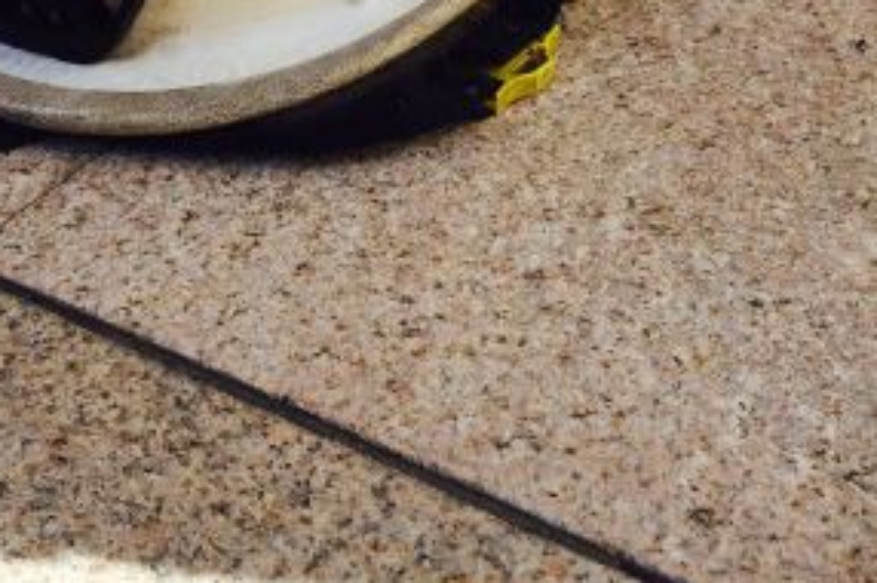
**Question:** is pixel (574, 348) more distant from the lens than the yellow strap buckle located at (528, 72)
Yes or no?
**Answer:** No.

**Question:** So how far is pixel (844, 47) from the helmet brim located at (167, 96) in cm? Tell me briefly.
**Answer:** Between pixel (844, 47) and the helmet brim located at (167, 96), the distance is 30.0 cm.

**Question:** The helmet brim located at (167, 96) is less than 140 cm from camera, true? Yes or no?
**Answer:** Yes.

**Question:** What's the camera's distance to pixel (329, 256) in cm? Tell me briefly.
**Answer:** The distance from the camera to pixel (329, 256) is 80.1 cm.

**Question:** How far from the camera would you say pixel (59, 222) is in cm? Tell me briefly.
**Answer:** Pixel (59, 222) has a depth from the camera of 82.9 cm.

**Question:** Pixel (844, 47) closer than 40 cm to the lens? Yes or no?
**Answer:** No.

